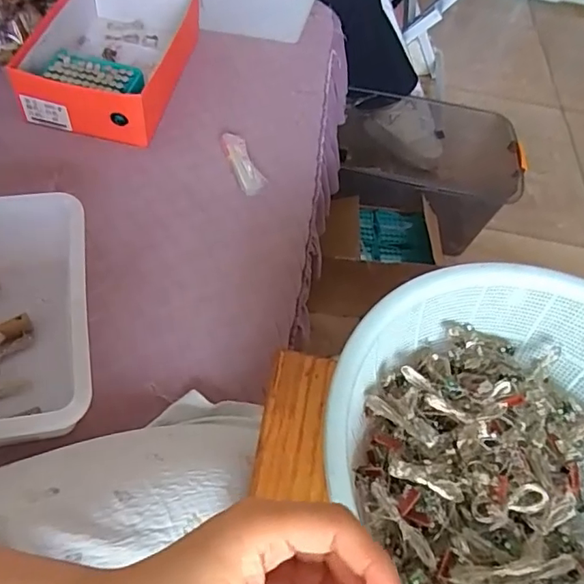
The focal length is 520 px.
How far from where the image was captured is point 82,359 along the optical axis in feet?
1.502

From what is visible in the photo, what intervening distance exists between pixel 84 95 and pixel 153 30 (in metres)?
0.291

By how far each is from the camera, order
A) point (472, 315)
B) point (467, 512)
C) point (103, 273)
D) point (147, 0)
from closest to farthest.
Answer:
point (467, 512), point (472, 315), point (103, 273), point (147, 0)

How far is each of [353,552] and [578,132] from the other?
184.7 centimetres

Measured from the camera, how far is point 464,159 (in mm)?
1303

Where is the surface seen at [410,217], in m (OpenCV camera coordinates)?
(0.256, -0.171, 1.172)

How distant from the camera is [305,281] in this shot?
73.9 cm

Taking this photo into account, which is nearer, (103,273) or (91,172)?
(103,273)

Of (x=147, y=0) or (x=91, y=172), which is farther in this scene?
(x=147, y=0)

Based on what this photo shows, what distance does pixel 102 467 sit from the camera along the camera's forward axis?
1.492 feet

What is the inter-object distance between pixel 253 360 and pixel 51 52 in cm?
52.5

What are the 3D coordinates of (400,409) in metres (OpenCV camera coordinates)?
(0.084, 0.090, 0.441)

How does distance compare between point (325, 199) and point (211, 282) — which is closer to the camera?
point (211, 282)

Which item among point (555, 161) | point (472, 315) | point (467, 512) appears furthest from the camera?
point (555, 161)

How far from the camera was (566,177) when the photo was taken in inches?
61.20

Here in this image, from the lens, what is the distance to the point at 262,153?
0.765 m

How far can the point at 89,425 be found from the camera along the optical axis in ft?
1.693

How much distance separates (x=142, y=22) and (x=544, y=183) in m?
1.185

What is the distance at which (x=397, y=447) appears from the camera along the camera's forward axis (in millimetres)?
433

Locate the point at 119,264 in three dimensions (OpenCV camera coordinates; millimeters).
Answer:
(-211, -35, 618)

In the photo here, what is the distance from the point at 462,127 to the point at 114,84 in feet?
3.082

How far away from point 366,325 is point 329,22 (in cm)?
85.6

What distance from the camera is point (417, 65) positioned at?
1.719 metres
